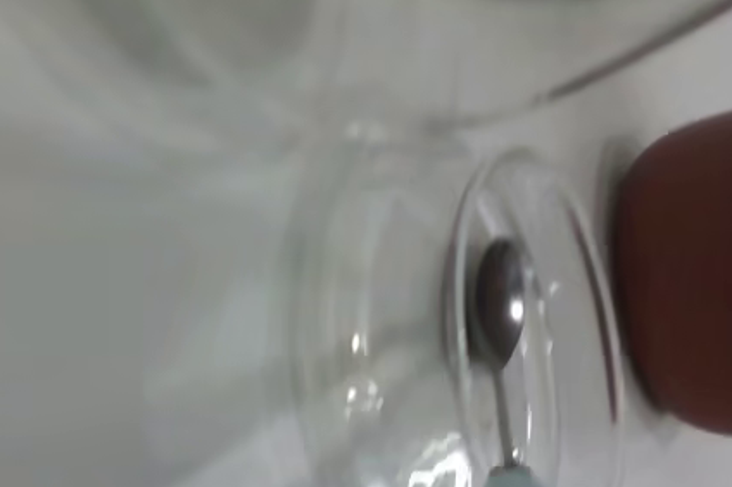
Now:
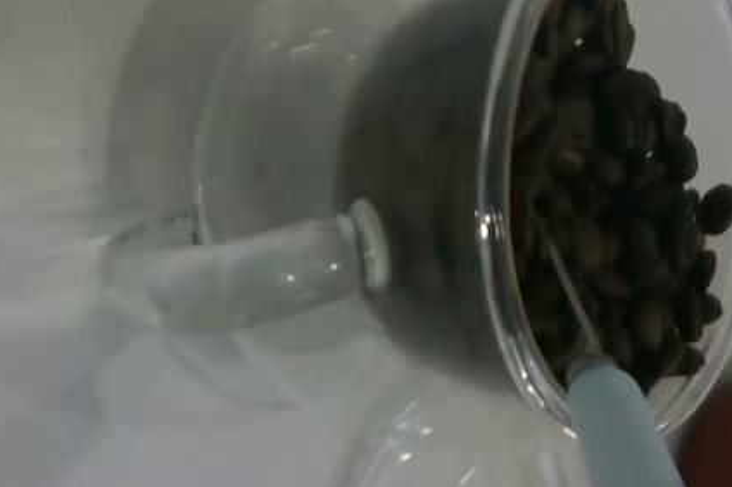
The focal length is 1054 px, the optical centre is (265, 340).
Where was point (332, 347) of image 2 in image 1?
[237, 83]
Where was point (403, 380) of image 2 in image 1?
[330, 139]
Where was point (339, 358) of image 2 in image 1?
[249, 100]
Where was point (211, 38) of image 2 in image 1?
out of view
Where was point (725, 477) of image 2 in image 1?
[674, 248]
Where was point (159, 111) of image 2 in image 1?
out of view
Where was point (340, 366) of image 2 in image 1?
[254, 112]
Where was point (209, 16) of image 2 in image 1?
out of view
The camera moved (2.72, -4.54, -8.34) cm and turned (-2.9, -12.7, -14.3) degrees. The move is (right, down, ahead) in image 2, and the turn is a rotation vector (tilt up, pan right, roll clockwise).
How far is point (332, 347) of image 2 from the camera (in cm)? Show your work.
Match in image 1: (237, 83)
Lens distortion: small
With the camera's turn undone = (237, 83) rotated by (2.9, 12.7, 14.3) degrees = (547, 50)
Parallax in y = 50 - 347 = -297 px
Pixels from centre = 50 - 340 = -290 px
Depth = (focal length * move down - pixels from centre * move ahead) / parallax = (1054 * (-4.54) - (-290) * (-8.34)) / (-297) = (-4785.16 - 2418.6) / (-297) = -7203.76 / (-297) = 24.3 cm
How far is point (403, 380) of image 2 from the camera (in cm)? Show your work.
Match in image 1: (330, 139)
Lens distortion: small
With the camera's turn undone = (330, 139) rotated by (2.9, 12.7, 14.3) degrees = (630, 127)
Parallax in y = 127 - 380 = -253 px
Pixels from centre = 127 - 340 = -213 px
Depth = (focal length * move down - pixels from centre * move ahead) / parallax = (1054 * (-4.54) - (-213) * (-8.34)) / (-253) = (-4785.16 - 1776.42) / (-253) = -6561.58 / (-253) = 25.9 cm
